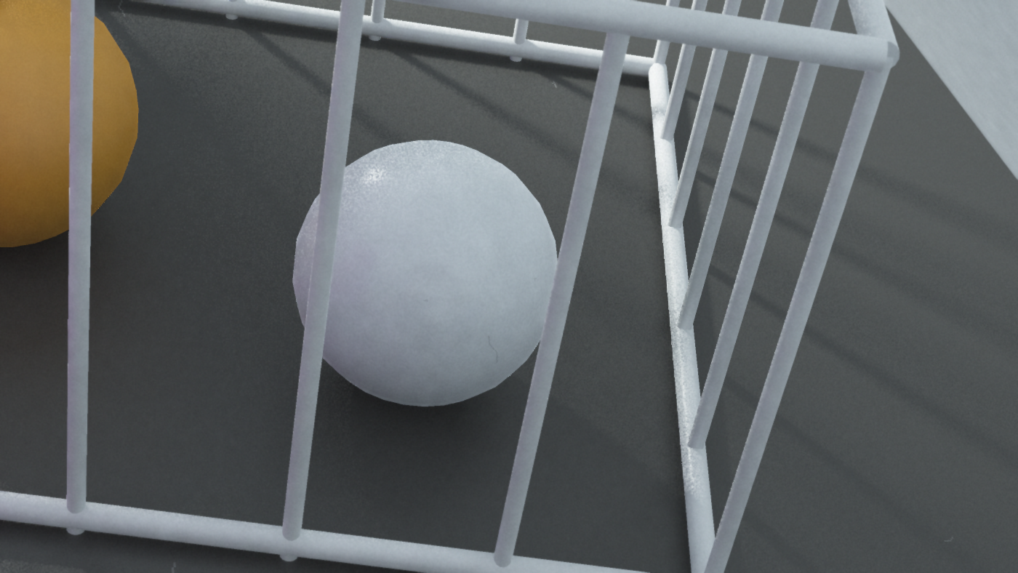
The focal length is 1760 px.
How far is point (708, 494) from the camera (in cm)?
41.5
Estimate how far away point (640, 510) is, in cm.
41.6
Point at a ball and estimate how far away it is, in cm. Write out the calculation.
Pixel: (432, 273)
Edges: (428, 406), (459, 144)
Size in pixels = sqrt((459 - 428)^2 + (406 - 144)^2) = 264 px
Real size ≈ 6.2 cm
Depth = focal length * real size / size in pixels = 1760 * 6.2 / 264 = 41.3 cm
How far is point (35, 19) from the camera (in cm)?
42.7
